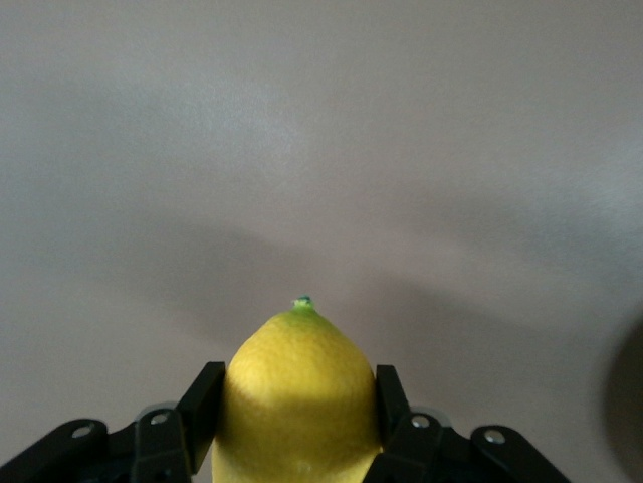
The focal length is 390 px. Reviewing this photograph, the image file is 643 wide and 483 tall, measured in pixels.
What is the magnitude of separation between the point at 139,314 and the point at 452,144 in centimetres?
26.2

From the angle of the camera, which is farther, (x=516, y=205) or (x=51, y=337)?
(x=51, y=337)

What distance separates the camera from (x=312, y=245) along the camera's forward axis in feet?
0.895

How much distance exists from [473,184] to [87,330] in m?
0.314

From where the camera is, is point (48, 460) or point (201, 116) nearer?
point (48, 460)

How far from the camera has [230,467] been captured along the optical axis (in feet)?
0.410

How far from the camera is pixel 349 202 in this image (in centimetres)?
26.4

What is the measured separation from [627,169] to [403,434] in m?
0.229

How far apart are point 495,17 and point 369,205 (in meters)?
0.135

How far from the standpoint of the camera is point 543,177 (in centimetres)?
24.3

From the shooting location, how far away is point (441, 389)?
279mm

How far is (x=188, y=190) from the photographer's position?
279 millimetres

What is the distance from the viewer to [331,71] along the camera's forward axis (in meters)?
0.250

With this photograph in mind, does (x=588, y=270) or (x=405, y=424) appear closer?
(x=405, y=424)

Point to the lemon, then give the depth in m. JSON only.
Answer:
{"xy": [296, 386], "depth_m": 0.125}

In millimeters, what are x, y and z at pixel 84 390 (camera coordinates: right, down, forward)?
(-202, 122, 325)

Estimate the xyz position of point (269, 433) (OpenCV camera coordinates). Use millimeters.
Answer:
(-17, 58, 120)

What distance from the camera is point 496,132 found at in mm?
242
